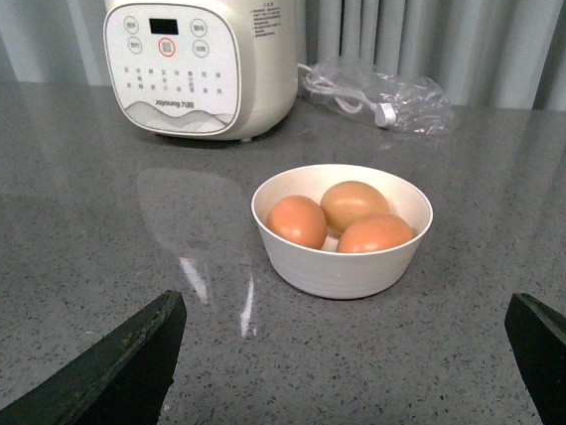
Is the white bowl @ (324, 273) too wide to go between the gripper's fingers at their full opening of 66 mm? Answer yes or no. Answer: Yes
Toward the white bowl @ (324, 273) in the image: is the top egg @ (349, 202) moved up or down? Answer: Down
